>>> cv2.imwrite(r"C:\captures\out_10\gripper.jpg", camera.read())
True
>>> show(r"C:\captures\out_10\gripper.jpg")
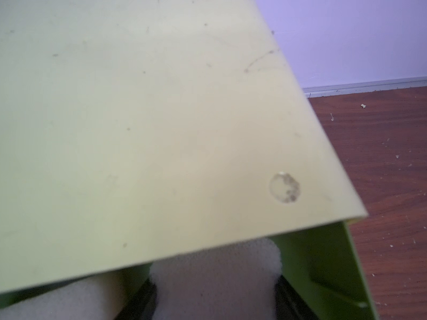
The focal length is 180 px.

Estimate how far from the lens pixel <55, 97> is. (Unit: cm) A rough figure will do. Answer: 7
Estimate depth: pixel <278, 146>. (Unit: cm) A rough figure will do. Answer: 6
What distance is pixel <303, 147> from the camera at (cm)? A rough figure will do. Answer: 6
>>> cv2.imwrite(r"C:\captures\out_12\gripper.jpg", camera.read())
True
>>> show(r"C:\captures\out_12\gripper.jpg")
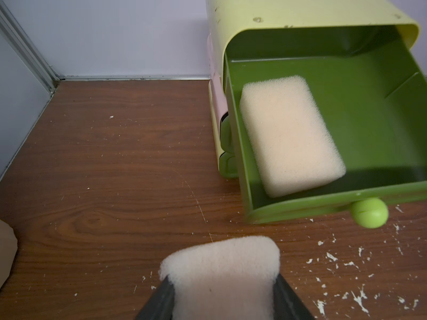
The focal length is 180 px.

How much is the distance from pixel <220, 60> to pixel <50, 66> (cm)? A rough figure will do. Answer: 58
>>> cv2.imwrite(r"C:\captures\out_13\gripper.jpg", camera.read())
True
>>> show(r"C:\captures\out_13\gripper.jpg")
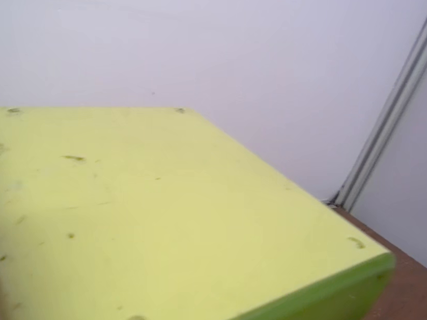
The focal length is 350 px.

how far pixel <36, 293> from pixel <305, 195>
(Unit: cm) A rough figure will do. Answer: 17
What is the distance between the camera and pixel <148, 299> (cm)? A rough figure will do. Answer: 12
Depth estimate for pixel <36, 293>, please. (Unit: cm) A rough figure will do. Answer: 11
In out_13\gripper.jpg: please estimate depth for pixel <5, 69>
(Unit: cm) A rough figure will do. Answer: 32
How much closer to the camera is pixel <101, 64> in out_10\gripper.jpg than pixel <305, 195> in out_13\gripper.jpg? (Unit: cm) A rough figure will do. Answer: 15
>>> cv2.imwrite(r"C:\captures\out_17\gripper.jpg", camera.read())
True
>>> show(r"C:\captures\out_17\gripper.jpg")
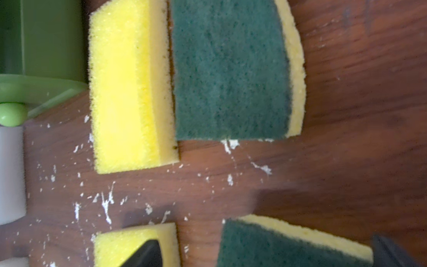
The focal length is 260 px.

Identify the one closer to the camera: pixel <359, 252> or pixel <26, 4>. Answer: pixel <359, 252>
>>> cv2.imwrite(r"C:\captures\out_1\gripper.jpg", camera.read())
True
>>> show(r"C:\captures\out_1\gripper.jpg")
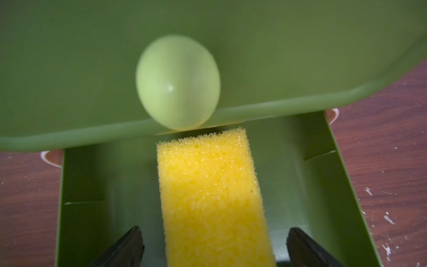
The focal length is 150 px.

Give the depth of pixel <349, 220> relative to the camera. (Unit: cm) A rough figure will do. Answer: 11
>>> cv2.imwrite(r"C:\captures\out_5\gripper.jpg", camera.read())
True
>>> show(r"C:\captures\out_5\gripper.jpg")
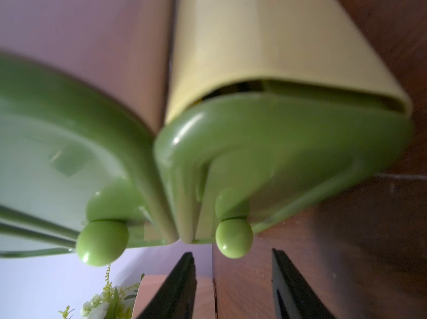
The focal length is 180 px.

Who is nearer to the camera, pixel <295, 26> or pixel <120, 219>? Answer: pixel <295, 26>
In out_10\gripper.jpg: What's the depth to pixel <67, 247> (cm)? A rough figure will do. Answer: 5
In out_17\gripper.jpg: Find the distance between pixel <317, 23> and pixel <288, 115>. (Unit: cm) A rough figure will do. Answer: 5
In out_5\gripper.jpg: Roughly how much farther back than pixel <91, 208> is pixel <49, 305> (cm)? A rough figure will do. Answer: 49
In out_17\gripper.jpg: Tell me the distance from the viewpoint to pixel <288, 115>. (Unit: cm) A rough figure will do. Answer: 11
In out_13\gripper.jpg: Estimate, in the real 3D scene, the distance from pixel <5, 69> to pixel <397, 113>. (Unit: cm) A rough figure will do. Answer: 69
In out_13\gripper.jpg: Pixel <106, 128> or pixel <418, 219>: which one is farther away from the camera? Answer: pixel <418, 219>
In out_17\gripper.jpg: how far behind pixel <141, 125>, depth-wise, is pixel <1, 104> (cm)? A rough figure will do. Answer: 11
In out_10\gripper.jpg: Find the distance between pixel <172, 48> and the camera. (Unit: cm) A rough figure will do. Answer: 9
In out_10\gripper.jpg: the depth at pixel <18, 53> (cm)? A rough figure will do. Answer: 8
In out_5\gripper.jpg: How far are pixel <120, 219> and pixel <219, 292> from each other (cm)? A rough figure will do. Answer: 41
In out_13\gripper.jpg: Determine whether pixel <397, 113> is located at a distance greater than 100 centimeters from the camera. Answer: no
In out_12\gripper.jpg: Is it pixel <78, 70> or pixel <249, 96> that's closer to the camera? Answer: pixel <249, 96>
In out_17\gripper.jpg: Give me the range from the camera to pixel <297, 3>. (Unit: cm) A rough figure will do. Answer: 13
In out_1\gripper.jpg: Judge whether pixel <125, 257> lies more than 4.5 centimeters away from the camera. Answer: yes
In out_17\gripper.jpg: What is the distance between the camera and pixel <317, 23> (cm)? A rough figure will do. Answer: 12
